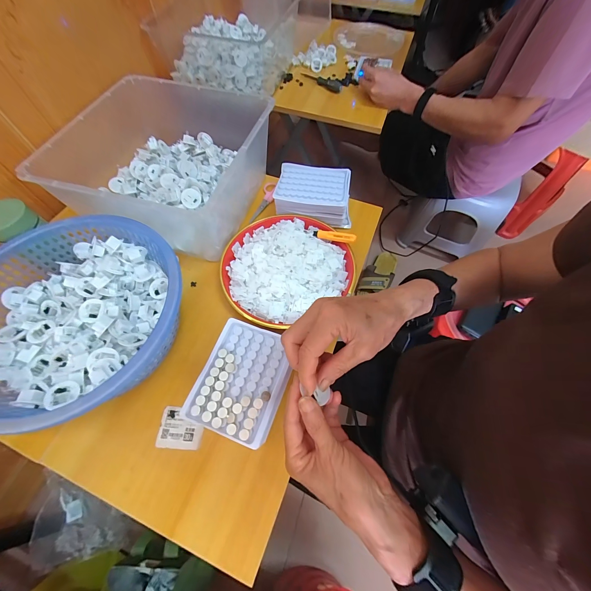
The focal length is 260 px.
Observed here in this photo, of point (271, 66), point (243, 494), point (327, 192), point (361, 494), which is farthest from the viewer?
point (271, 66)

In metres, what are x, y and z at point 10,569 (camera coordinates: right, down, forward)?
(-0.722, 0.695, 0.671)

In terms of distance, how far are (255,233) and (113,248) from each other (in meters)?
0.219

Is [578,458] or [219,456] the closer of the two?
[578,458]

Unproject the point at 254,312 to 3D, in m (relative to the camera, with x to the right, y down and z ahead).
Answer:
(-0.062, 0.026, 0.405)

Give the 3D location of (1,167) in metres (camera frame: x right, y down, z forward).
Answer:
(-0.499, -0.218, 0.450)

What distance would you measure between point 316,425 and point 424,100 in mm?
767

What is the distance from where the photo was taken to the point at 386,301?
0.249 metres

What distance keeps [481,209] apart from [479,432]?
870mm

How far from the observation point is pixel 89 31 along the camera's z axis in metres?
0.529

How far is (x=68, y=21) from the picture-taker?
0.498 meters

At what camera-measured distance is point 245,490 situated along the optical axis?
12.50 inches

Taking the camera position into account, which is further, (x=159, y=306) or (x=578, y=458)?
(x=159, y=306)

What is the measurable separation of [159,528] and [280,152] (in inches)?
48.13

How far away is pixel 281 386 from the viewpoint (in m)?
0.324

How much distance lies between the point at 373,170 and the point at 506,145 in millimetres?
703

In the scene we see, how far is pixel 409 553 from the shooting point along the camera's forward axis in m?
0.203

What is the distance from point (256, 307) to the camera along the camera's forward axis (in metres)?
0.411

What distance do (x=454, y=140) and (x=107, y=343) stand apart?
86.6 cm

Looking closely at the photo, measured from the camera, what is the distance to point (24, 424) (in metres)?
0.255

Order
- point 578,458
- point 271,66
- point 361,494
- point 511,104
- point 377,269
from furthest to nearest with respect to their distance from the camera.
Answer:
point 377,269 → point 271,66 → point 511,104 → point 361,494 → point 578,458

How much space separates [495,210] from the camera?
0.862 meters

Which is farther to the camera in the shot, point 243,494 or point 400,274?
point 400,274
